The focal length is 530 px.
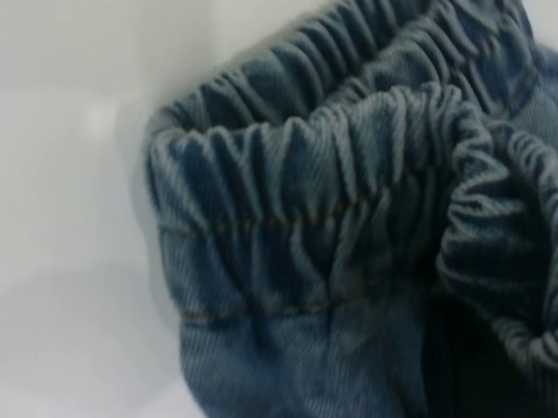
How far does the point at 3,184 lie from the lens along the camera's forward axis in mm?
102

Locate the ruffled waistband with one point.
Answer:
[315, 192]

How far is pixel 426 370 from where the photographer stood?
4.76 inches

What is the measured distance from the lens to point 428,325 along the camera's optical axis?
12.2 cm

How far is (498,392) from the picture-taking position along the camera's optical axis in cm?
8.8

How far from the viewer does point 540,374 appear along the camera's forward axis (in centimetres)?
9.7

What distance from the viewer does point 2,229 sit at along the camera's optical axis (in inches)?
4.07

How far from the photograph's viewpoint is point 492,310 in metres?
0.116

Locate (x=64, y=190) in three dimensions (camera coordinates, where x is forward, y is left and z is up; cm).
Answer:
(10.8, 4.4, 0.5)

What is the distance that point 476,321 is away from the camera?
0.115 metres
